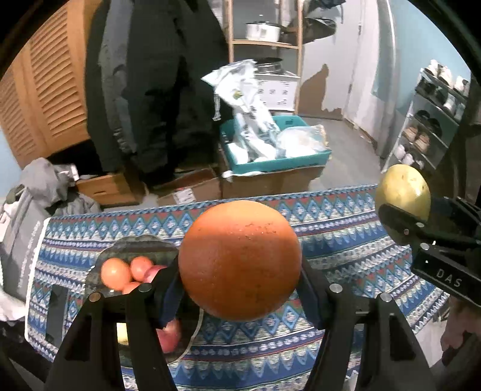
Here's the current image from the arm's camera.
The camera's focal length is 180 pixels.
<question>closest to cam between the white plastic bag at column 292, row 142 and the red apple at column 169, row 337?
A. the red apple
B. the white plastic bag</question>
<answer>A.</answer>
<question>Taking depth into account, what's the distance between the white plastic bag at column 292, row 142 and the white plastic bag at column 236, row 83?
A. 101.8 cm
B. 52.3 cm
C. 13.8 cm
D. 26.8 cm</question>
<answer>D.</answer>
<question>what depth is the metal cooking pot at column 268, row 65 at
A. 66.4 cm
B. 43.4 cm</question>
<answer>A.</answer>
